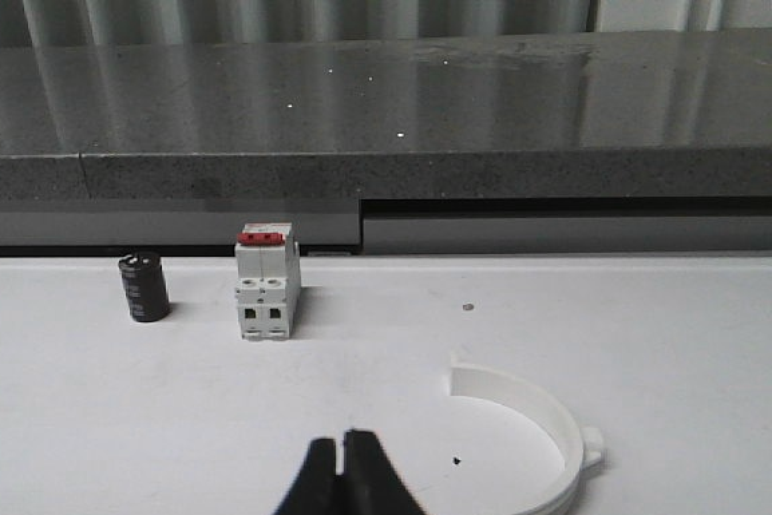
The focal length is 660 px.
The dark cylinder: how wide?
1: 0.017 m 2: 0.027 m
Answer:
2
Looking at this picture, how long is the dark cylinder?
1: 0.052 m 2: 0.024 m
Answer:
1
